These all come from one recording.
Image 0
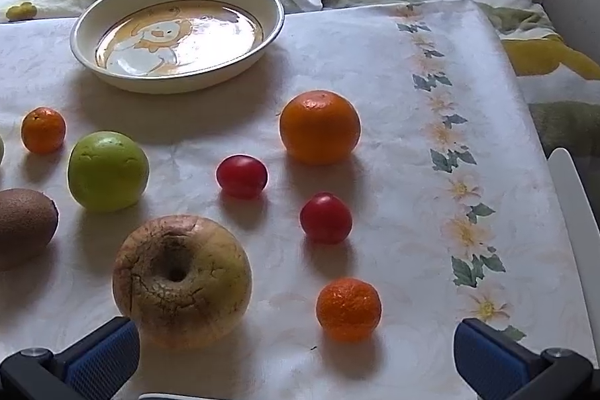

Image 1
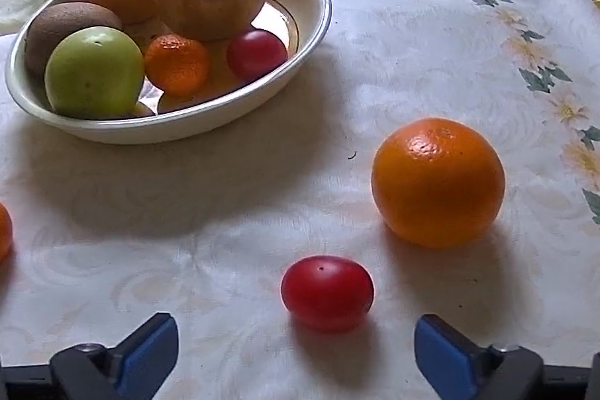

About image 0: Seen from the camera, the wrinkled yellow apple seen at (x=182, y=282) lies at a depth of 232 mm.
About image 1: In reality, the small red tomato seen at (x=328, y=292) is 34 mm wide.
